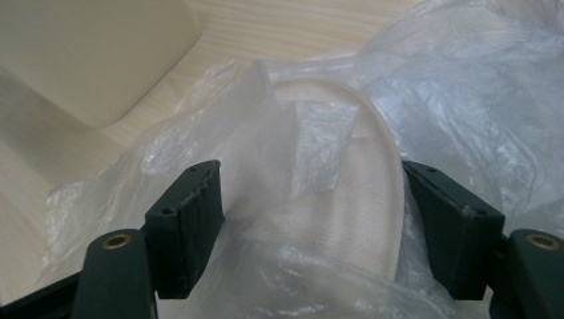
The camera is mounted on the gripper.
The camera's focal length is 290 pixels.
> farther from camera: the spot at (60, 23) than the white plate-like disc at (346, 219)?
Yes
